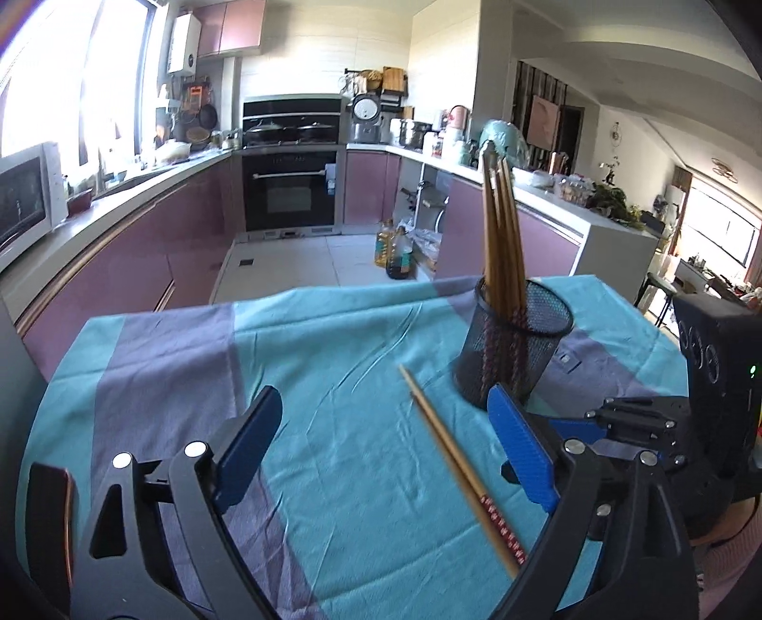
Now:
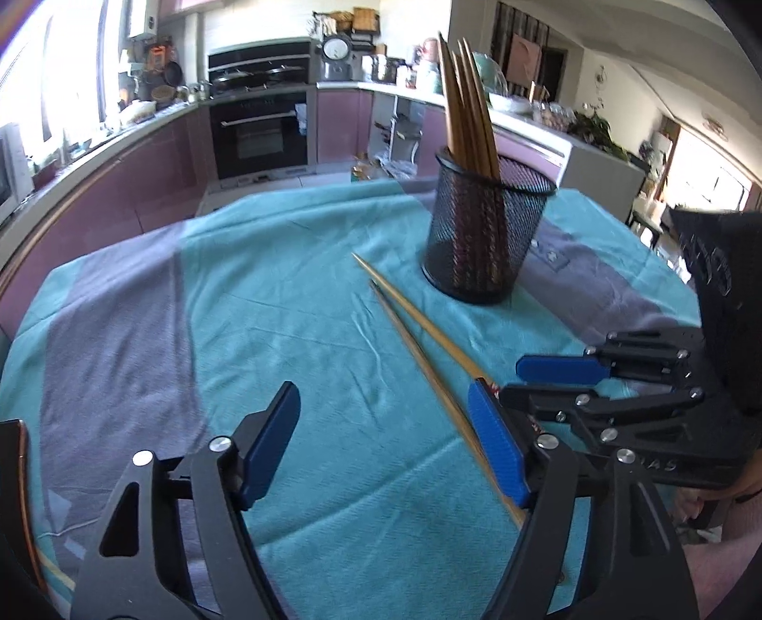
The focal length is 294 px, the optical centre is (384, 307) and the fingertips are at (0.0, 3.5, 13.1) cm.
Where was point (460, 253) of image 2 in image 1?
[488, 373]
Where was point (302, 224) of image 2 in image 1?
[348, 330]
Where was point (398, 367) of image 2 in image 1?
[433, 469]
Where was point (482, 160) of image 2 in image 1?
[512, 290]
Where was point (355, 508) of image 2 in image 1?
[398, 573]
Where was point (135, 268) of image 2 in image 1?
[188, 349]
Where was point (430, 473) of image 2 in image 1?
[454, 549]
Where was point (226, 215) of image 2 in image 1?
[275, 309]
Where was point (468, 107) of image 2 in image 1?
[503, 230]
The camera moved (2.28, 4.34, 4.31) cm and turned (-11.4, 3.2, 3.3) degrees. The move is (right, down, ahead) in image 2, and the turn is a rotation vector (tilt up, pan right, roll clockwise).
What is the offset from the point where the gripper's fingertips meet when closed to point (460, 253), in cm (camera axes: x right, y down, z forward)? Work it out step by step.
Match in image 1: (488, 373)
Lens distortion: too large to triangulate
Depth by eye: about 20.2 cm
Right of the camera: about 5.4 cm
Down from the camera: about -3.8 cm
Offset = (right, down, depth) - fingertips = (5.4, -3.8, 20.2) - (0.0, 3.5, 13.1) = (5.4, -7.3, 7.1) cm
Between the fingers? no
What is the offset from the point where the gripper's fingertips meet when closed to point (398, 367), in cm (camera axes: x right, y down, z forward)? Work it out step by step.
Match in image 1: (433, 469)
Lens distortion: too large to triangulate
Depth by eye: about 17.3 cm
Right of the camera = (x - centre x) * depth / focal length = (398 - 384) * 17.3 / 294 = 0.8 cm
Down from the camera = (y - centre y) * depth / focal length = (367 - 307) * 17.3 / 294 = 3.5 cm
Offset = (right, down, depth) - fingertips = (0.8, 3.5, 17.3) - (0.0, 3.5, 13.1) = (0.8, 0.0, 4.2) cm
Between the fingers? no
